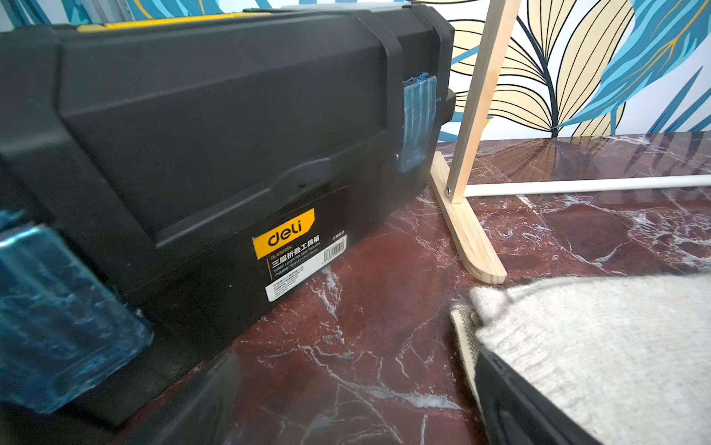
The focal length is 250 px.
[request] Is the fabric at <606, 342> to the gripper's left or to its right? Tell me briefly.
[reply] Hmm, right.
[request] How much more must the gripper move forward for its fingers to be level with the fabric at <606, 342> (inches)? Tell me briefly.
[reply] About 1.9 inches.
